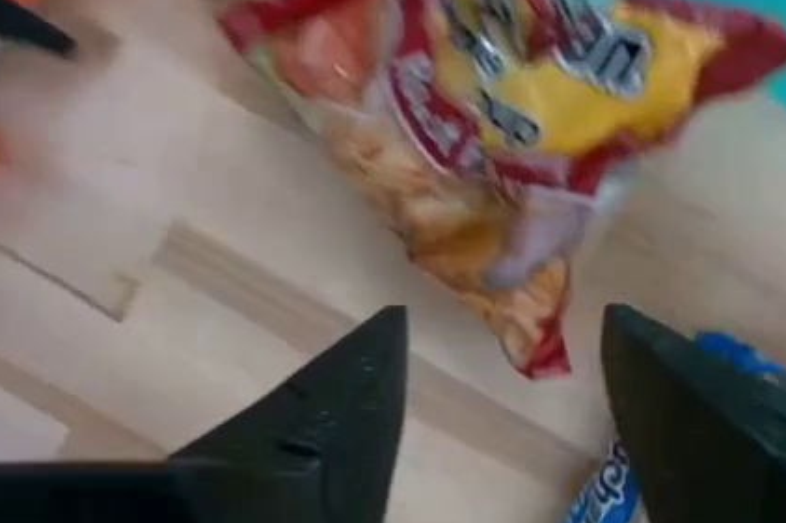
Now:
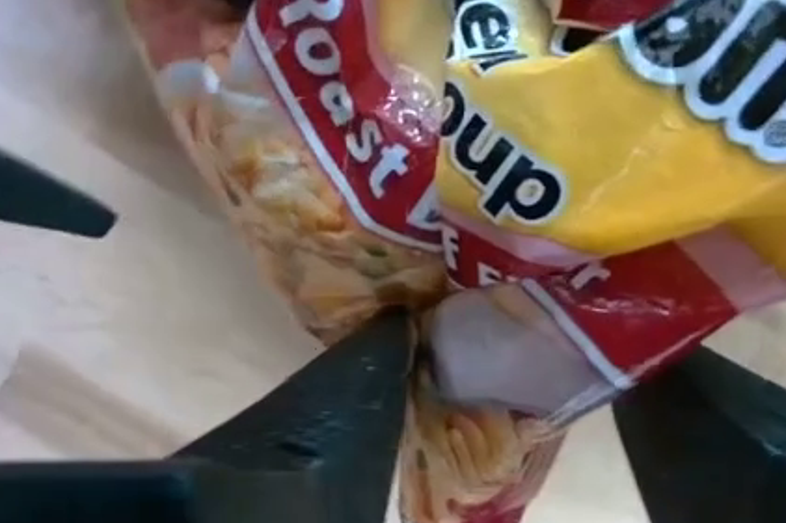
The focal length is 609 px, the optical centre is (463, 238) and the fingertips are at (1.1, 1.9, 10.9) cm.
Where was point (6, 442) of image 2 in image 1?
[164, 283]
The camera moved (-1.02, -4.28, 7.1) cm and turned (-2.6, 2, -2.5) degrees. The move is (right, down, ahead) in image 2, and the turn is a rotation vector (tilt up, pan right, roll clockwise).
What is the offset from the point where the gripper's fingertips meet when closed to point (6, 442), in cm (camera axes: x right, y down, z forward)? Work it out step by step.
Match in image 1: (164, 283)
Lens distortion: small
Without the rotation = (164, 283) rotated by (2.6, -2, 2.5) degrees = (137, 242)
Shift in y = 242 - 442 = -200 px
Pixels from centre = 242 - 238 = 4 px
Depth = (focal length * move down - pixels from centre * move ahead) / shift = (609 * (-4.28) - 4 * 7.1) / (-200) = (-2606.52 - 28.4) / (-200) = -2634.92 / (-200) = 13.2 cm
Right of the camera = (x - centre x) * depth / focal length = (6 - 463) * 13.2 / 609 = -9.9 cm
Down from the camera = (y - centre y) * depth / focal length = (442 - 238) * 13.2 / 609 = 4.4 cm
Offset = (right, down, depth) - fingertips = (-9.9, 4.4, 13.2) - (1.1, 1.9, 10.9) = (-11.0, 2.5, 2.3) cm
Is that point where the fingertips would close? no
